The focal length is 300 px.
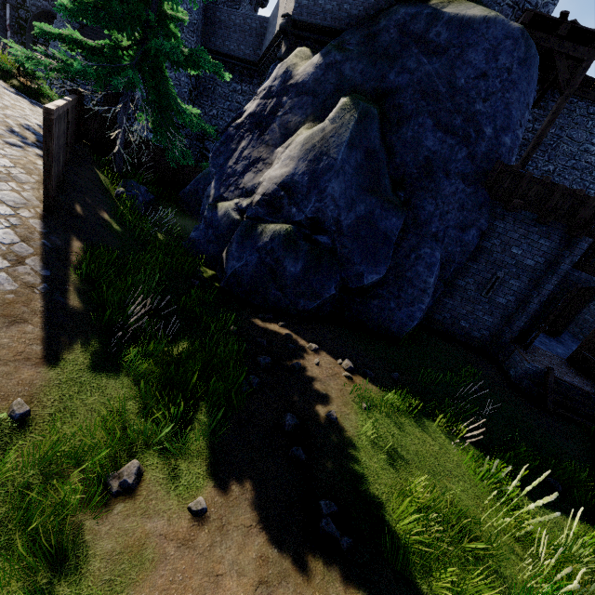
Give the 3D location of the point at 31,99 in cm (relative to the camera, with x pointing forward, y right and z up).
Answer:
(1125, -1007, 747)

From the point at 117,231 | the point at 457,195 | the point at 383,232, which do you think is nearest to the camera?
the point at 117,231

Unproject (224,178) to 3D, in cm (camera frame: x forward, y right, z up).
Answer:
(1013, -249, 407)

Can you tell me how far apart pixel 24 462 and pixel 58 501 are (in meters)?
0.69

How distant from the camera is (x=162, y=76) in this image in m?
9.88

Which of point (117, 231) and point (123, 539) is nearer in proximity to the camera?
point (123, 539)

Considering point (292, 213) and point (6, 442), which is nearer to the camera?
point (6, 442)

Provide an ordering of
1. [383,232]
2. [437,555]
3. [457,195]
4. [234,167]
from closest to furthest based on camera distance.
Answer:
[437,555] → [383,232] → [457,195] → [234,167]

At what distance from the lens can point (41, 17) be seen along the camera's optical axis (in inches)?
1035

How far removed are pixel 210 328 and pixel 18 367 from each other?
327 centimetres

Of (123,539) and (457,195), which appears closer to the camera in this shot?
(123,539)

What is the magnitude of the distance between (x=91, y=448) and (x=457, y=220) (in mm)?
10437

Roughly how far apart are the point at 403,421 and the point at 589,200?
356 inches

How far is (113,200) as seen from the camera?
29.4ft

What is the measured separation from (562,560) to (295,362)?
495cm

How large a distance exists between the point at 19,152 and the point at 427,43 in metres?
12.0

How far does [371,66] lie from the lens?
9.41 meters

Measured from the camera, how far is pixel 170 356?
17.7 feet

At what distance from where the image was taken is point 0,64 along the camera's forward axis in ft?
37.2

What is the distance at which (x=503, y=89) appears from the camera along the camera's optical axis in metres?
9.13

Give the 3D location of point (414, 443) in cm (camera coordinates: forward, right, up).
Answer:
(550, 216, -271)

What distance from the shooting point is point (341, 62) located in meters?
9.54

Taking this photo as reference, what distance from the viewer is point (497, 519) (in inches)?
181
